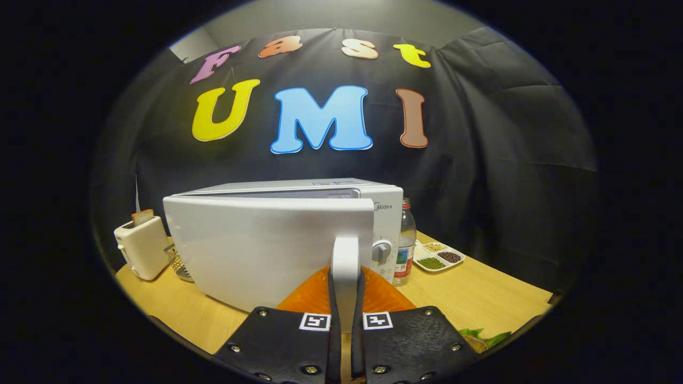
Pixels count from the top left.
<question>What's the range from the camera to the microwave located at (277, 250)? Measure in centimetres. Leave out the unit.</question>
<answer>13.5</answer>
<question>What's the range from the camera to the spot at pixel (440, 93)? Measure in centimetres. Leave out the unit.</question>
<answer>61.2</answer>
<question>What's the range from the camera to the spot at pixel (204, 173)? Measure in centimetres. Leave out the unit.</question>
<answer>49.8</answer>
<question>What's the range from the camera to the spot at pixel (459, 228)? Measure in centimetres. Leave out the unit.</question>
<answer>67.3</answer>
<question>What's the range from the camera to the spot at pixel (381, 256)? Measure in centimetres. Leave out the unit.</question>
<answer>26.5</answer>
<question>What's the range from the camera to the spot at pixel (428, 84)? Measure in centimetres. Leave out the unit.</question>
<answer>60.3</answer>
